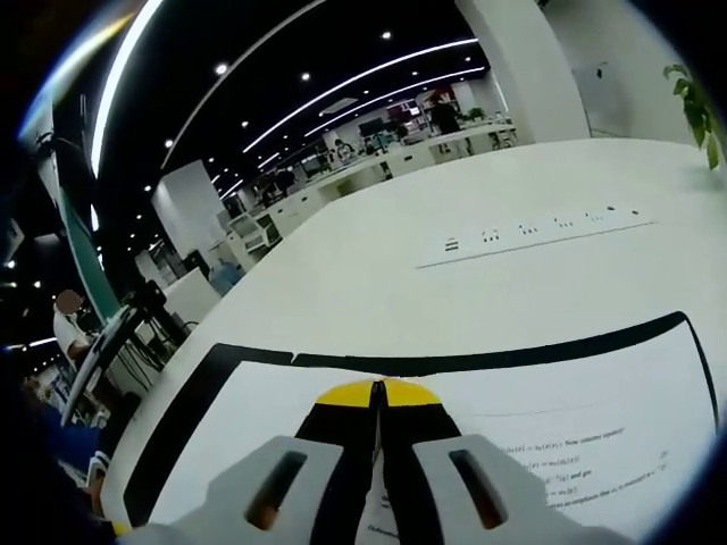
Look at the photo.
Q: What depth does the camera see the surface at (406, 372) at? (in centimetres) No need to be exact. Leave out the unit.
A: 13
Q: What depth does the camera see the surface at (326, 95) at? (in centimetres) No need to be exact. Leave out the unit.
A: 388
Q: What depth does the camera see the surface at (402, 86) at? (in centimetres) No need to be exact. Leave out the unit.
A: 461
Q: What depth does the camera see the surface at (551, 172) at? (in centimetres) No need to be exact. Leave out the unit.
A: 31
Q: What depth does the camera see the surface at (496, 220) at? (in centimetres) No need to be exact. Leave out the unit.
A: 24
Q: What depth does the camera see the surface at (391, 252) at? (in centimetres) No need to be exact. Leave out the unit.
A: 29
